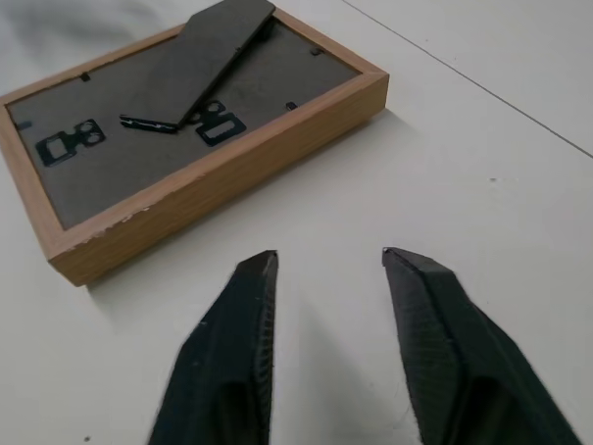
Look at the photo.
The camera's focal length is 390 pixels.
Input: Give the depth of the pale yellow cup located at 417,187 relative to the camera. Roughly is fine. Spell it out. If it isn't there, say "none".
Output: none
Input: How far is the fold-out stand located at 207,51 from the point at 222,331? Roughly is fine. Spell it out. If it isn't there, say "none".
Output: One hundred eighty-two millimetres.
